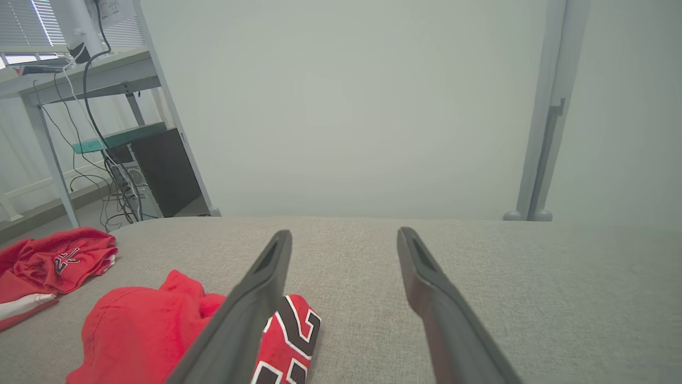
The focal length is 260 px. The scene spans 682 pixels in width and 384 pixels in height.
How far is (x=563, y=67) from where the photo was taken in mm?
515

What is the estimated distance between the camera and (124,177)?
1325 mm

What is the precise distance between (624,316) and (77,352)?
0.534 m

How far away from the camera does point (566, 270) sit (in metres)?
0.283

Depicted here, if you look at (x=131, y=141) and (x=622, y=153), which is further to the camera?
(x=131, y=141)

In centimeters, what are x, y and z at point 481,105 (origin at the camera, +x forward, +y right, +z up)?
(58.8, 32.0, 24.3)

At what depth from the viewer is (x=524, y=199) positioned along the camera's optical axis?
65.8cm

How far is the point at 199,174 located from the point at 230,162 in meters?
0.146

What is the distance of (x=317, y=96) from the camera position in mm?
679

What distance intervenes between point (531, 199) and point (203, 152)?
3.191 ft

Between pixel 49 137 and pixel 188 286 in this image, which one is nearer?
pixel 188 286

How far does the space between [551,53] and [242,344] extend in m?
0.728

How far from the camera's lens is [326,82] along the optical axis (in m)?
0.658

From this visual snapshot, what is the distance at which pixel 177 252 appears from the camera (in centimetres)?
41.8

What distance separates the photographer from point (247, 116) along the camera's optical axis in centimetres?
75.8

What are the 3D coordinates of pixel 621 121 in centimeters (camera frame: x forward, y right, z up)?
(52.5, 59.3, 19.3)

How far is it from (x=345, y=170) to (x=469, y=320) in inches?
27.65

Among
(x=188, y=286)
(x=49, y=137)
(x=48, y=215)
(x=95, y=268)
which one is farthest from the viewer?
(x=48, y=215)

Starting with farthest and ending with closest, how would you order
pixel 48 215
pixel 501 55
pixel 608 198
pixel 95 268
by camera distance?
pixel 48 215
pixel 608 198
pixel 501 55
pixel 95 268

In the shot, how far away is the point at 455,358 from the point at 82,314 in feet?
1.429

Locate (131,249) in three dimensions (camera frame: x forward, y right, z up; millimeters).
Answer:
(455, -368, -64)

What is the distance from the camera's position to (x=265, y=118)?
0.747m

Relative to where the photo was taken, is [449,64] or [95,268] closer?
[95,268]
